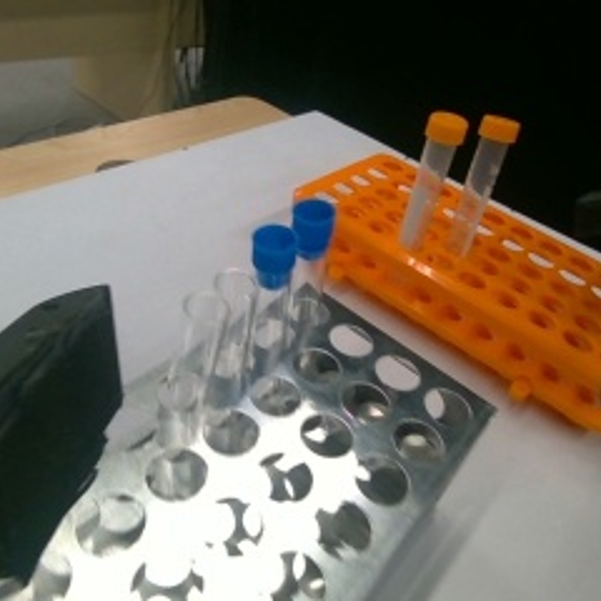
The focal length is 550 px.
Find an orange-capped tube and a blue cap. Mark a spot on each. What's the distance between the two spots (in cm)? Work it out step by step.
Orange-capped tube: pixel (446, 126), depth ~ 29.1 cm
Blue cap: pixel (274, 236), depth ~ 18.8 cm
Offset across the image ~ 11.2 cm
Depth offset = 29.1 - 18.8 = 10.3 cm
Total distance = sqrt(offset across the image**2 + depth offset**2) = sqrt(11.2**2 + 10.3**2) = 15.2 cm
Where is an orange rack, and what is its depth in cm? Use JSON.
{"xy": [517, 301], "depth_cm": 32.2}
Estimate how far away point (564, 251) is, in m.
0.38
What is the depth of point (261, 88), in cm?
147.8
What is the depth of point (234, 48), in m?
1.38
